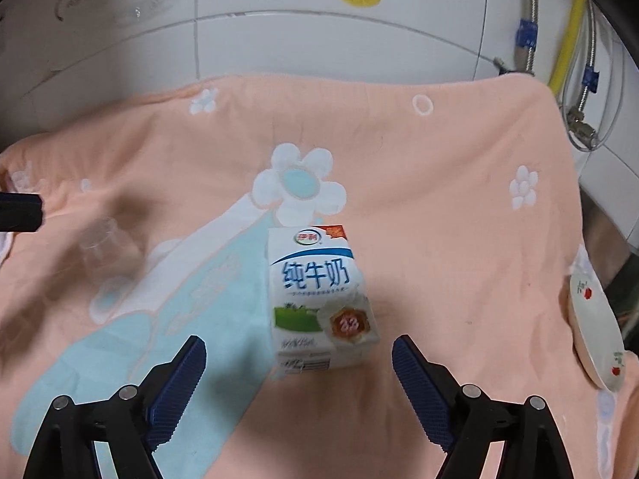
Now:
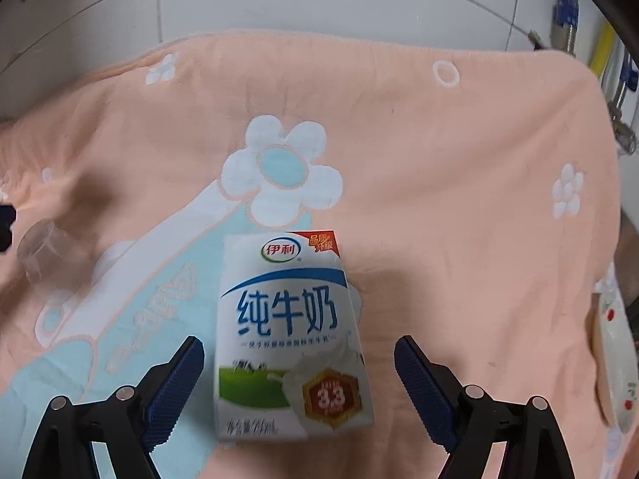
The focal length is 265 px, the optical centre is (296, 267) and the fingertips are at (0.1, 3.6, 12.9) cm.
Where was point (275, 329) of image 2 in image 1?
[308, 284]
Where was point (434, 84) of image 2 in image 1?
[413, 114]
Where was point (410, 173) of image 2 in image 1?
[396, 184]
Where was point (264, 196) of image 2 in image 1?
[286, 205]
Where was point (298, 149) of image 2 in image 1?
[312, 169]
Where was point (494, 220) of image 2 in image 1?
[463, 215]
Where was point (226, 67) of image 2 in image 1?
[257, 104]
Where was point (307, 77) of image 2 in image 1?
[317, 113]
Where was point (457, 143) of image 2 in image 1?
[431, 158]
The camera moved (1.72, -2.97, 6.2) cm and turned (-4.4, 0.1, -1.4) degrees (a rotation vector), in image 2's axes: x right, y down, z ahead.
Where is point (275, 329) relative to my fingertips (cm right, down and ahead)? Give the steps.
In image 1: (308, 284)
Lens distortion: small
Without the rotation = (308, 284) rotated by (4.4, -0.1, 1.4) degrees = (307, 264)
Disparity in y = 264 - 329 = -65 px
Pixels from centre = 264 - 267 = -3 px
Depth = (focal length * move down - pixels from centre * move ahead) / disparity = (265 * (-2.97) - (-3) * 6.2) / (-65) = (-787.05 - (-18.6)) / (-65) = -768.45 / (-65) = 11.8 cm
Right of the camera = (x - centre x) * depth / focal length = (275 - 296) * 11.8 / 265 = -0.9 cm
Down from the camera = (y - centre y) * depth / focal length = (329 - 267) * 11.8 / 265 = 2.8 cm
From the fingertips = (right, down, depth) - fingertips = (-0.9, 2.8, 11.8) - (0.1, 3.6, 12.9) = (-1.0, -0.8, -1.1) cm
Would closing now pinch that exact spot? maybe
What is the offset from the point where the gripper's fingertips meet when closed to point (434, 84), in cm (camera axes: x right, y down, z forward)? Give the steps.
In image 1: (413, 114)
Lens distortion: too large to triangulate
Depth: about 15.1 cm
Right of the camera: about 10.9 cm
Down from the camera: about -14.6 cm
From the fingertips = (right, down, depth) - fingertips = (10.9, -14.6, 15.1) - (0.1, 3.6, 12.9) = (10.8, -18.2, 2.2) cm
Would closing now pinch that exact spot? no
